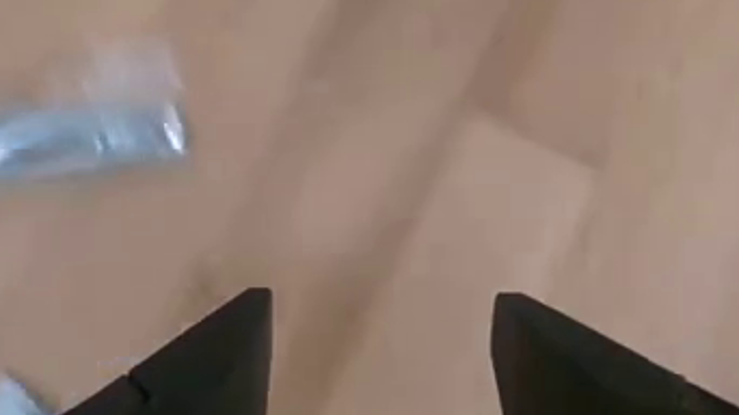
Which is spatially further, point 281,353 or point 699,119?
point 699,119

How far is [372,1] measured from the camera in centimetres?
21.3

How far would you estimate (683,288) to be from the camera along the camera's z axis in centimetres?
21.5

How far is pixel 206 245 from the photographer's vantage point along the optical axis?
0.199 meters

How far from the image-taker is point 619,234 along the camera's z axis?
0.702ft

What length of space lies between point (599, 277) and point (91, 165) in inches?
5.98

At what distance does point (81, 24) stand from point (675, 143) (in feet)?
0.600

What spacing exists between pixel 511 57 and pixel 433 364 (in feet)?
0.312

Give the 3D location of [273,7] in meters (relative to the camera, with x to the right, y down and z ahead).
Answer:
(-0.029, -0.060, 0.209)

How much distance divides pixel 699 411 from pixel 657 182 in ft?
0.529

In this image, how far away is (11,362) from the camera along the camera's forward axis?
0.189 meters

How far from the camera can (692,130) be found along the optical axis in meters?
0.221

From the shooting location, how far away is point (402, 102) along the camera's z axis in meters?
0.211

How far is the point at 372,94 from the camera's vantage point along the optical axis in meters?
0.210

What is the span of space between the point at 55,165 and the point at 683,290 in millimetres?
187

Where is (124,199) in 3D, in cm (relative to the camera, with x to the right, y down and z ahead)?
(-7.0, -0.2, 19.7)

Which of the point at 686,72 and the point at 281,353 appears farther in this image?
the point at 686,72

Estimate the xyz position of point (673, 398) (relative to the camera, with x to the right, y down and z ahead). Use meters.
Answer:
(0.030, 0.019, 0.072)

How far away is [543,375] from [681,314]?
5.75 inches

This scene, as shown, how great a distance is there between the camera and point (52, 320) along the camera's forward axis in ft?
0.628
